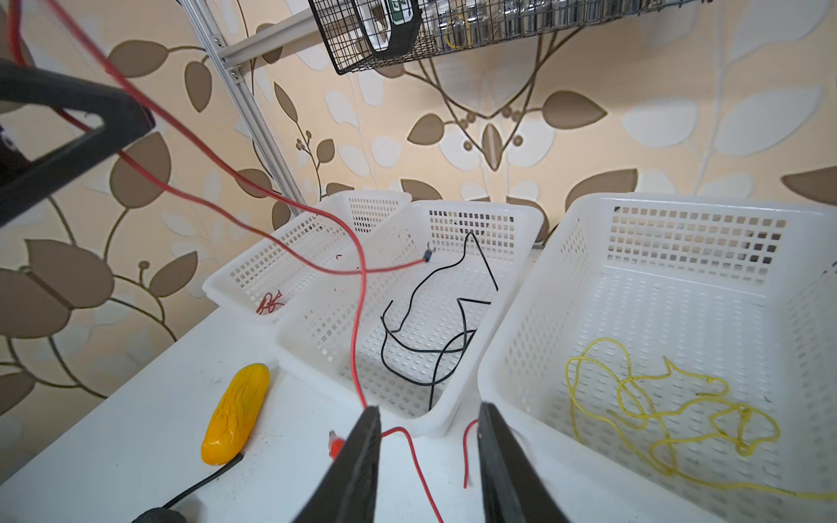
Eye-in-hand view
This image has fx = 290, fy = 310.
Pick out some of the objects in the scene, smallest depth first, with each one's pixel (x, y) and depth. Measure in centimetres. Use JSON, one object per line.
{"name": "yellow cable", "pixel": [634, 402], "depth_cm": 29.8}
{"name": "white plastic basket", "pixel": [744, 294], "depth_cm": 35.5}
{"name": "yellow plastic object", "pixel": [233, 422], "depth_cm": 36.5}
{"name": "white plastic basket", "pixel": [311, 334], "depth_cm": 40.8}
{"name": "white plastic basket", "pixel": [240, 286], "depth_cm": 56.5}

